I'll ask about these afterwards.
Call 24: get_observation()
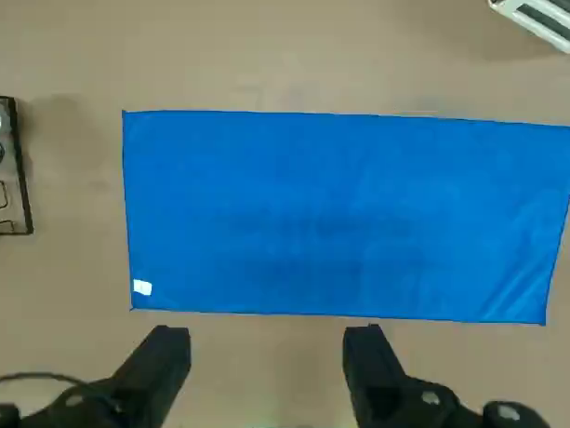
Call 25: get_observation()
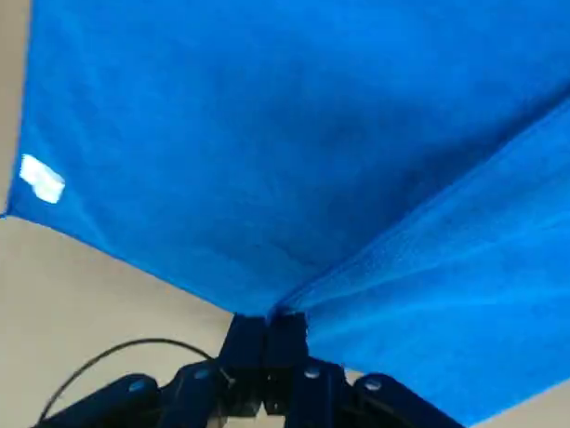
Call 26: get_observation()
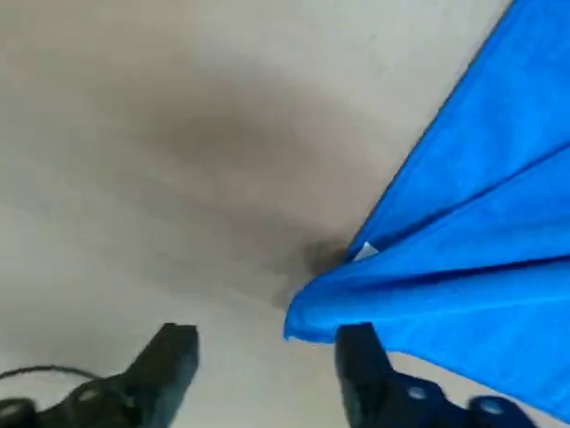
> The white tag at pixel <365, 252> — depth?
22.6 cm
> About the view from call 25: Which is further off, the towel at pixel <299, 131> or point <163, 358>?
Point <163, 358>
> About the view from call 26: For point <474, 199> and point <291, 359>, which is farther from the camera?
Point <291, 359>
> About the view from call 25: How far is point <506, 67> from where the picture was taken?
18.9 cm
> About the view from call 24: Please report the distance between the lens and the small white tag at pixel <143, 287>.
63.5 cm
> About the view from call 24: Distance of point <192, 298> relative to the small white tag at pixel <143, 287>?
8.9 cm
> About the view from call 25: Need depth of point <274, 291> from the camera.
28.3 cm
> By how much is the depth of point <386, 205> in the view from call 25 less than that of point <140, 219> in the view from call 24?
37.7 cm
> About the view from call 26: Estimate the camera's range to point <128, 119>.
20.9 cm
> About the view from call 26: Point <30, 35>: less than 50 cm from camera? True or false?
True
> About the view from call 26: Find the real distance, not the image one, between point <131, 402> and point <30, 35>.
20.2 cm
